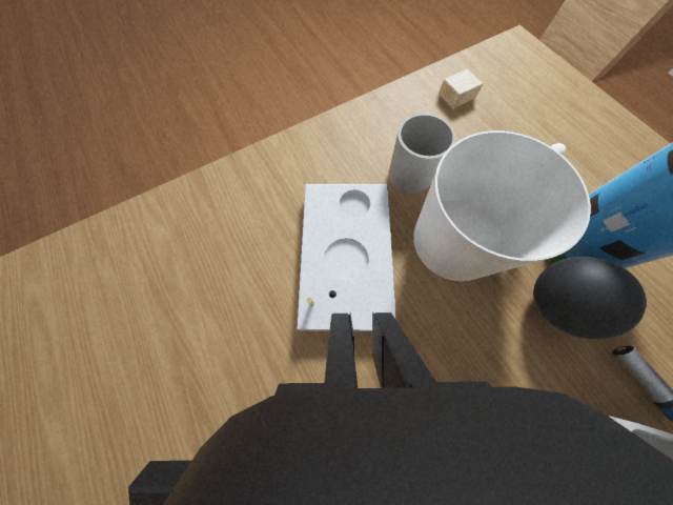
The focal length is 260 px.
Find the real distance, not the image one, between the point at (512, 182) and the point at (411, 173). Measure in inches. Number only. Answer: 3
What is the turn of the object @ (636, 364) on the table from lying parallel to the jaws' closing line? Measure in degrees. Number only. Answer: 61
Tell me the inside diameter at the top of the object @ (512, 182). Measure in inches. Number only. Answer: 3
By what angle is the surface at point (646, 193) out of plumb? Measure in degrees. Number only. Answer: 0
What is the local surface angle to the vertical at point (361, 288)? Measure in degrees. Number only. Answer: 90
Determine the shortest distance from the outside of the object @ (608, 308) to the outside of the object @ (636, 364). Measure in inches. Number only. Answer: 1
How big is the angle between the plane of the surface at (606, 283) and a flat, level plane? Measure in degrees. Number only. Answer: 20
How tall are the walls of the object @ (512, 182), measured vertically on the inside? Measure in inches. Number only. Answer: 3
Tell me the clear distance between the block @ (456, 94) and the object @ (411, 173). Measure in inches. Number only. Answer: 3
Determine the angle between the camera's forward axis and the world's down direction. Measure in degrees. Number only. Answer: 20
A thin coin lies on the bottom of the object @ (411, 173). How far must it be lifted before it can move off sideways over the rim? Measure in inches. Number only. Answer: 2
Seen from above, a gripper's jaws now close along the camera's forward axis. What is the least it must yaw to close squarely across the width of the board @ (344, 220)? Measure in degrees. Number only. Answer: 89
